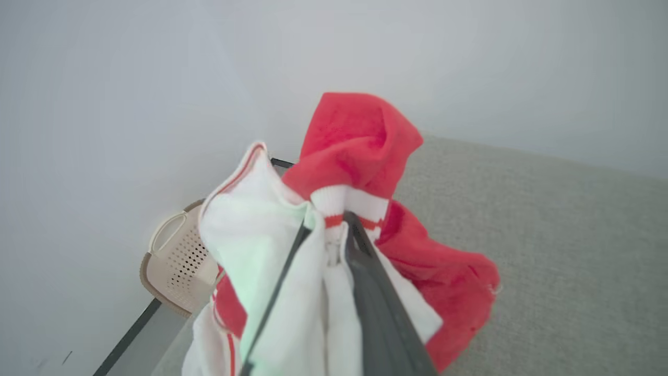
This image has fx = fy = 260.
**Question:** camera to the spot at pixel (511, 268) distance pls
(in centimetres)
**Answer:** About 20.4 centimeters

**Question:** Does the spot at pixel (618, 222) lie farther from the camera than the spot at pixel (594, 175)?
**Answer:** No

**Question:** Check which of the spot at pixel (548, 315) and the spot at pixel (523, 236) is farther from the camera.
**Answer:** The spot at pixel (523, 236)

**Question:** What's the as-the-crow-flies distance from the spot at pixel (523, 236) to the spot at pixel (511, 268), in centimetres?
**Answer:** About 3.6 centimeters

**Question:** Along the viewing direction, how far away is the spot at pixel (505, 342), in centimetres?
**Answer:** About 17.3 centimeters

**Question:** Along the viewing direction, how far away is the spot at pixel (575, 198), in centimetres?
**Answer:** About 23.6 centimeters

